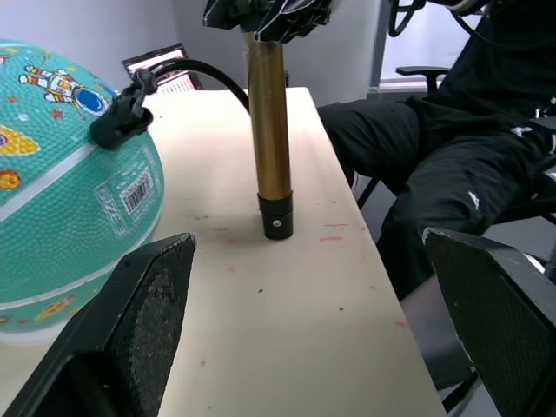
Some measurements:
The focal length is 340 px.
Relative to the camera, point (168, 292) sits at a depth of 8cm.
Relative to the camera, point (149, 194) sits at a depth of 21cm.
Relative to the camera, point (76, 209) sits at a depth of 17cm.
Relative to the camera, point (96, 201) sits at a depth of 18cm.
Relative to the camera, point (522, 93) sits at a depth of 81cm.
